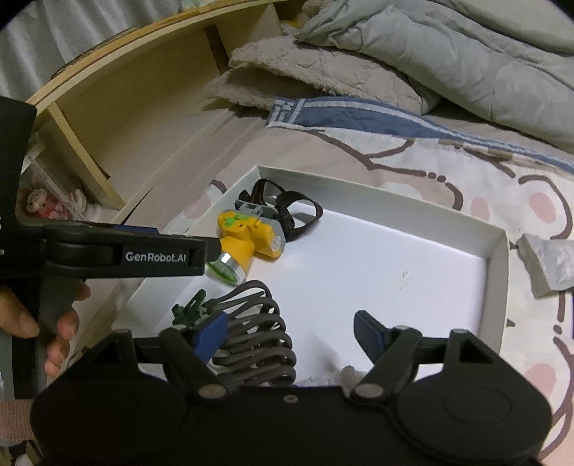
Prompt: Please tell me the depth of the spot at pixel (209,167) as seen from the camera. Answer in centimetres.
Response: 47.5 cm

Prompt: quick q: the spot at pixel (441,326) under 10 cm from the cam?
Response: no

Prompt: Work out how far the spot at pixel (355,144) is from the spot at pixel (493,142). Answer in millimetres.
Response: 271 mm

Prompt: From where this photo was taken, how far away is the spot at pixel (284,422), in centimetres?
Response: 4.7 cm

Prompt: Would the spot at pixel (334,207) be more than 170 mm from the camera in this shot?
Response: yes

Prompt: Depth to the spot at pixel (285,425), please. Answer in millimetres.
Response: 46 mm

